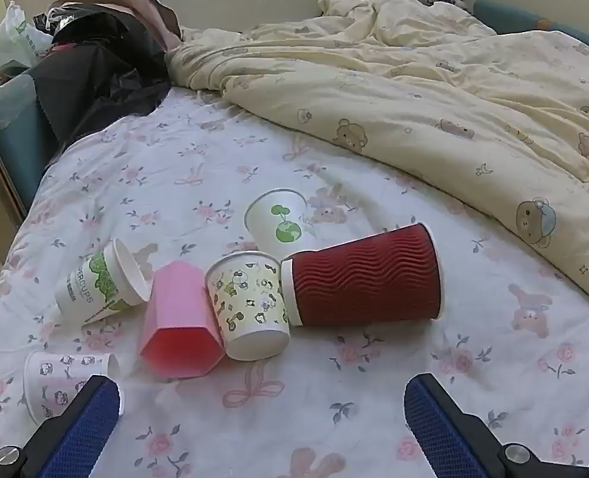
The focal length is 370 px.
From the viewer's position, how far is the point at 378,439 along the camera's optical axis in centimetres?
23.8

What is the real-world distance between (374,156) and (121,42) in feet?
3.085

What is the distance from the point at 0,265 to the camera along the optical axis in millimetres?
1149

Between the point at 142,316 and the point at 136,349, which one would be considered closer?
the point at 136,349

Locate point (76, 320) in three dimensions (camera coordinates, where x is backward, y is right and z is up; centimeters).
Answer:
(-30.8, -21.3, -7.7)

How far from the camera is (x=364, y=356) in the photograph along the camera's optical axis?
29.8 cm

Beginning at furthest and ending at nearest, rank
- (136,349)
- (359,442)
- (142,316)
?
(142,316) > (136,349) > (359,442)

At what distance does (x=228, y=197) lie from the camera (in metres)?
0.491

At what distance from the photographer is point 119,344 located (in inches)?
12.27

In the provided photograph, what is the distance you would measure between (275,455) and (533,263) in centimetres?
32.5

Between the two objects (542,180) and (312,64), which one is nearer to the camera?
(542,180)

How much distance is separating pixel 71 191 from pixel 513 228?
62.3 cm

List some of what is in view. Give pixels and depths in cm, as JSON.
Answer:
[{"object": "cream bear-print duvet", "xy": [515, 119], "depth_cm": 49.6}, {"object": "pink cup", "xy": [181, 327], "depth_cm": 25.6}, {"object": "red cup", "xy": [366, 277], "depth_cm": 28.4}]

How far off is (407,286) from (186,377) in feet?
0.651

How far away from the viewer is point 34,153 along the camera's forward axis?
0.547 m

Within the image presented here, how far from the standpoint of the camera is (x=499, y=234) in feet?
1.239

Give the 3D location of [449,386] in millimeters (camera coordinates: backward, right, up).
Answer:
(-265, 130, -117)

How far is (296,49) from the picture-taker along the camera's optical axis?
770mm
